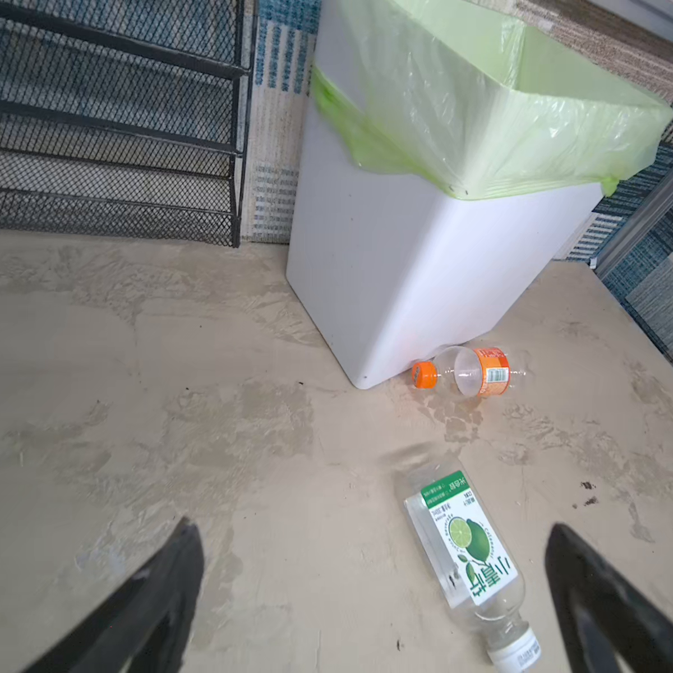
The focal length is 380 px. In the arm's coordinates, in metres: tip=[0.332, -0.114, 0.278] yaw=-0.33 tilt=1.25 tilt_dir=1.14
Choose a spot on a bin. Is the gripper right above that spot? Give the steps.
Bin: at (411, 264)
Going straight down, the gripper lands at: (261, 657)
Gap right in the image ≈ 0.057 m
Gap up in the image ≈ 0.218 m
Image right, in the arm's axes = (cos(yaw), sin(yaw)) = (cos(-0.33), sin(-0.33)) = (0.946, -0.324)
Image up, in the arm's axes = (-sin(yaw), cos(yaw)) = (0.324, 0.946)
Move = gap right * image right + gap up * image up = 0.057 * (0.946, -0.324) + 0.218 * (0.324, 0.946) = (0.125, 0.188) m
Goal = tip + move = (0.332, -0.114) + (0.125, 0.188) = (0.457, 0.074) m
Length of the move = sqrt(0.125^2 + 0.188^2) = 0.226 m
Lined up (within 0.02 m)? 0.226 >= 0.02, so no
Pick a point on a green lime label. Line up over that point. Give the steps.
Green lime label: at (452, 484)
Going straight down, the gripper lands at: (261, 657)
Gap right in the image ≈ 0.150 m
Gap up in the image ≈ 0.118 m
Image right, in the arm's axes = (cos(yaw), sin(yaw)) = (cos(-0.33), sin(-0.33)) = (0.946, -0.324)
Image up, in the arm's axes = (-sin(yaw), cos(yaw)) = (0.324, 0.946)
Move = gap right * image right + gap up * image up = 0.150 * (0.946, -0.324) + 0.118 * (0.324, 0.946) = (0.180, 0.063) m
Goal = tip + move = (0.332, -0.114) + (0.180, 0.063) = (0.512, -0.051) m
Length of the move = sqrt(0.180^2 + 0.063^2) = 0.191 m
Lined up before moving (within 0.02 m)? 0.191 >= 0.02, so no
